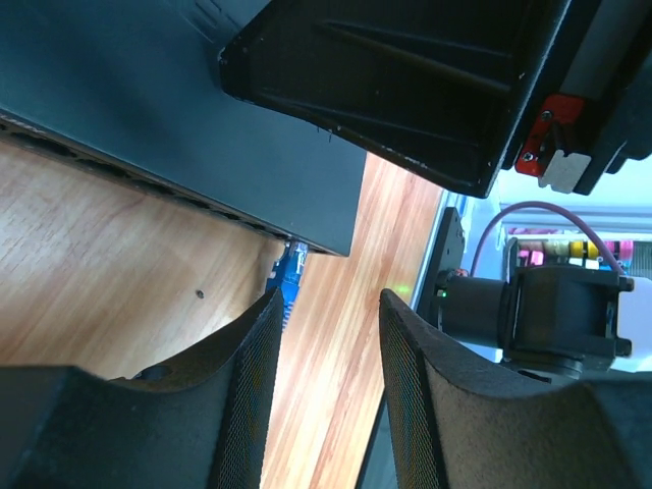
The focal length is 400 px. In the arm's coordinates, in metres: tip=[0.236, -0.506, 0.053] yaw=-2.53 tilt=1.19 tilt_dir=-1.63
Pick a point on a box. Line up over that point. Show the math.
Box: at (153, 102)
Where the gripper would land: (247, 291)
Offset right in the picture ≈ -0.064 m
Offset up in the picture ≈ 0.059 m
Picture right, in the arm's axes = (cos(yaw), sin(yaw)) = (cos(-2.53), sin(-2.53)) = (-0.819, -0.574)
Picture up, in the arm's axes = (-sin(yaw), cos(yaw)) = (0.574, -0.819)
Move = offset right × picture right + offset up × picture up = -0.064 × (-0.819, -0.574) + 0.059 × (0.574, -0.819) = (0.086, -0.012) m
Target = tip + move = (0.236, -0.506) + (0.086, -0.012) = (0.322, -0.518) m
Distance to move = √(0.086² + (-0.012)²) = 0.087 m
Lined up to begin with (within 0.02 m)? 0.087 ≥ 0.02, so no
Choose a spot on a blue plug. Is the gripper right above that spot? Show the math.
Blue plug: at (288, 277)
Where the gripper would land: (247, 291)
Offset right in the picture ≈ 0.009 m
Offset up in the picture ≈ 0.006 m
Picture right, in the arm's axes = (cos(yaw), sin(yaw)) = (cos(-2.53), sin(-2.53)) = (-0.819, -0.574)
Picture up, in the arm's axes = (-sin(yaw), cos(yaw)) = (0.574, -0.819)
Move = offset right × picture right + offset up × picture up = 0.009 × (-0.819, -0.574) + 0.006 × (0.574, -0.819) = (-0.004, -0.010) m
Target = tip + move = (0.236, -0.506) + (-0.004, -0.010) = (0.232, -0.516) m
Distance to move = √((-0.004)² + (-0.010)²) = 0.011 m
Lined up (within 0.02 m)? 0.011 < 0.02, so yes
